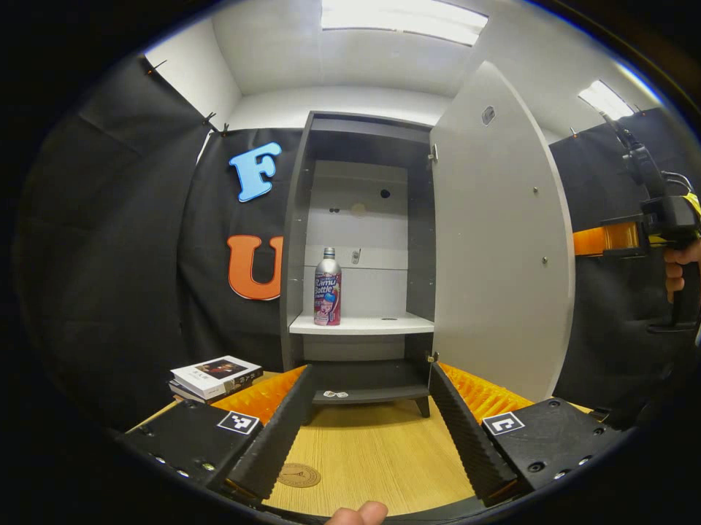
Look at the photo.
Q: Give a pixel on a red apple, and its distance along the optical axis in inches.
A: This image doesn't seem to have a red apple in it.
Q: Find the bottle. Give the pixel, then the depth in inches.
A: (327, 287), 20.3 inches
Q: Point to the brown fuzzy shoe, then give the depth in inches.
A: I can't see the brown fuzzy shoe here.
